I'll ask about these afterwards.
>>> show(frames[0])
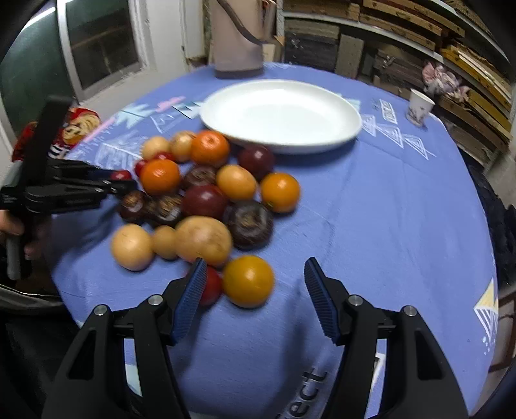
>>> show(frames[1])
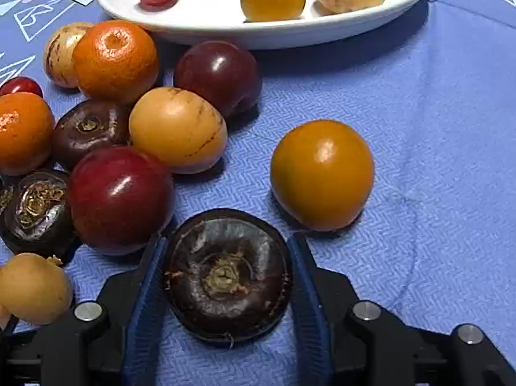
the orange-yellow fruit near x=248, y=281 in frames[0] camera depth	12.2 centimeters
